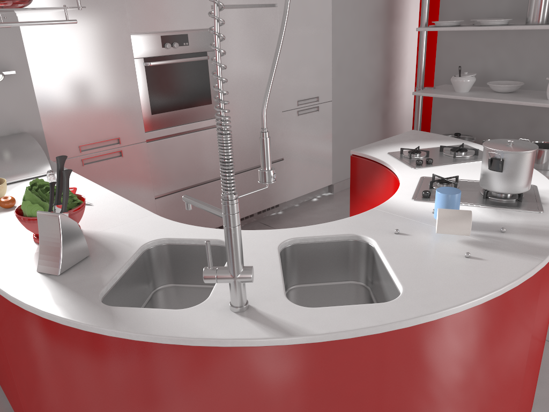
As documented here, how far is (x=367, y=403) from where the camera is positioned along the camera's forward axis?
3.93ft

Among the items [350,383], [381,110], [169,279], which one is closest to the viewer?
[350,383]

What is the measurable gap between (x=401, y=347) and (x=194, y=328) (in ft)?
1.66

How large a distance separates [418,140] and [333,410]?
1.86 meters

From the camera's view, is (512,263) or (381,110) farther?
(381,110)

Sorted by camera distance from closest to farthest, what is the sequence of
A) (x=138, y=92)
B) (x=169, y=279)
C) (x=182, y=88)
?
(x=169, y=279) < (x=138, y=92) < (x=182, y=88)

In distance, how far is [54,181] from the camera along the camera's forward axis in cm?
226

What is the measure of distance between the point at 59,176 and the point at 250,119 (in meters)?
2.28

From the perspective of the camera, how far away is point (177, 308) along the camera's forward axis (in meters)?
1.56

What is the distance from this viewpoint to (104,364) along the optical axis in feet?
3.98

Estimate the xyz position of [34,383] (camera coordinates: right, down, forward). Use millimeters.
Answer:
(-730, 538, 1444)

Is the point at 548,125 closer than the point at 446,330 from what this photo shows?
No

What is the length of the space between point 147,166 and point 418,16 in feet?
10.5

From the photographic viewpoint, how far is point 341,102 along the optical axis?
426cm

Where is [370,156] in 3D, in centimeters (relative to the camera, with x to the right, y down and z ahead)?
(50, -26, 246)

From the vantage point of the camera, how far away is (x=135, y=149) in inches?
119

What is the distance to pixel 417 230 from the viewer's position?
159 centimetres

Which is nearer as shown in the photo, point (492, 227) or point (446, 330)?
point (446, 330)

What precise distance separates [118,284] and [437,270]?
3.06 feet

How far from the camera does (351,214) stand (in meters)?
2.70

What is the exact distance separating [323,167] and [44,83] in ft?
7.99

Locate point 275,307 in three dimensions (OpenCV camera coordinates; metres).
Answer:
(0.00, 0.26, 1.21)

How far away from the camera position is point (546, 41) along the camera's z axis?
369 cm
